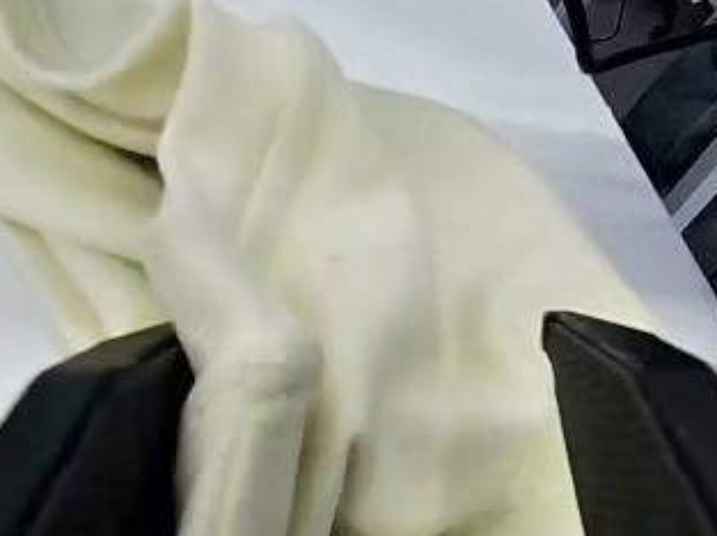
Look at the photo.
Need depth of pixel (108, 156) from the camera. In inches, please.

6.0in.

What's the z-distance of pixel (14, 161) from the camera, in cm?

14.9cm.

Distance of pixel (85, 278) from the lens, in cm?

14.2cm.

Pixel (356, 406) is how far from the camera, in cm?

9.1cm.

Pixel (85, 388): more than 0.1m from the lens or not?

No.

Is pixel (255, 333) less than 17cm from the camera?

Yes.

